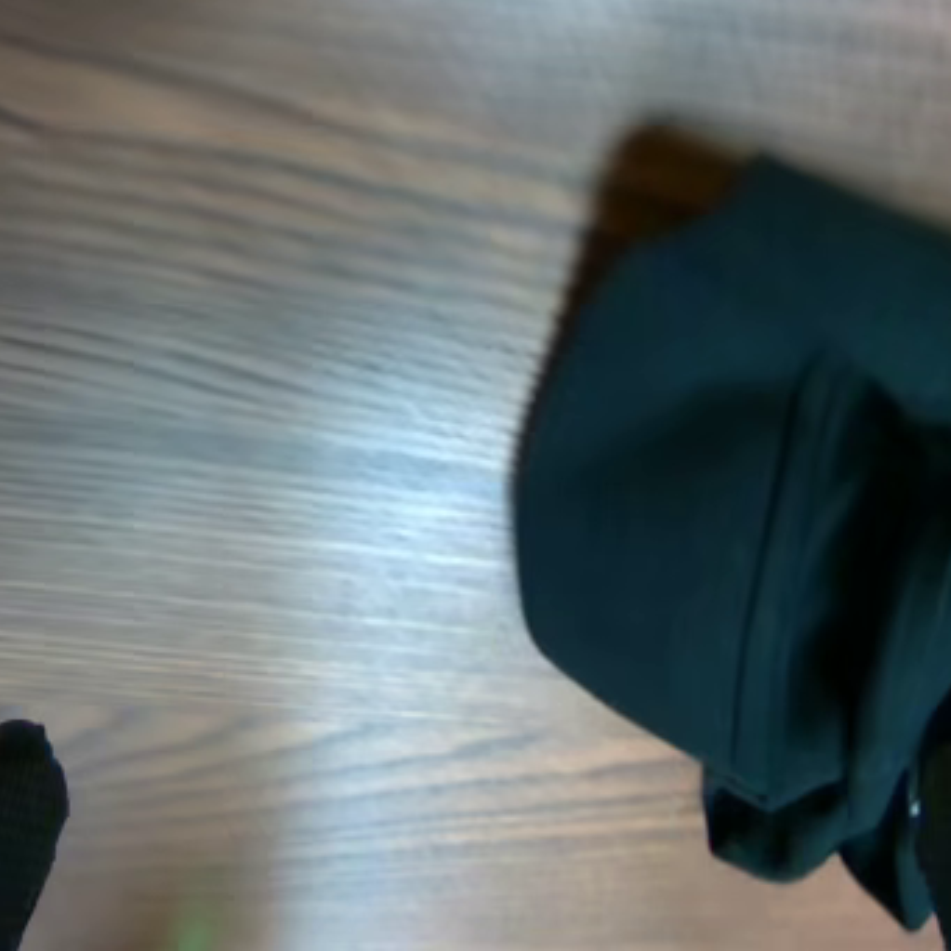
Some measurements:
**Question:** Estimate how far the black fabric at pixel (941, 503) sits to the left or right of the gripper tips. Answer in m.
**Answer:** 0.091m to the right

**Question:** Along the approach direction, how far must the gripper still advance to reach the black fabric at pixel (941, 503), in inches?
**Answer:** About 3.5in

